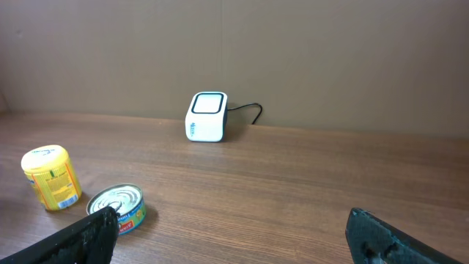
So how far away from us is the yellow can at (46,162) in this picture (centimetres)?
I'd estimate 33.7 centimetres.
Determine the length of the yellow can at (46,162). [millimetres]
100 millimetres, roughly.
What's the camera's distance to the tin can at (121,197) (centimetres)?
Maybe 34.0 centimetres.
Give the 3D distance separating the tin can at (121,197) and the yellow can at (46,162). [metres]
Just about 0.118 metres.
